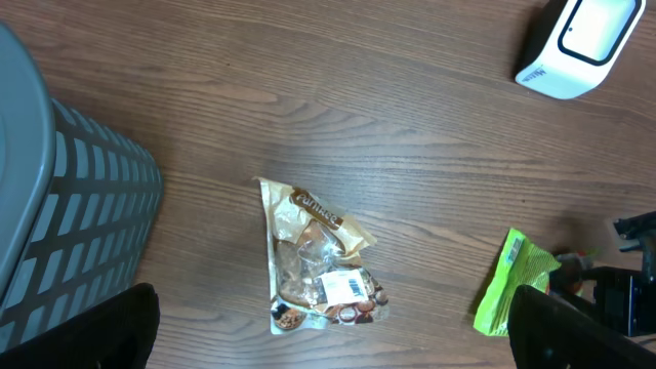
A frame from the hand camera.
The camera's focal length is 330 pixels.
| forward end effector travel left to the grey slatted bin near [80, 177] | 11.9 cm |
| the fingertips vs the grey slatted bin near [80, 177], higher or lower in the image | lower |
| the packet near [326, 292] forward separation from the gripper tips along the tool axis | 22.6 cm |
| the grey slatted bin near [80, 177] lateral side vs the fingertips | left |
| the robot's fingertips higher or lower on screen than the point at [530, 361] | higher |
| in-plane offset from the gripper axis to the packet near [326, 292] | left 0.4 cm, down 21.4 cm |
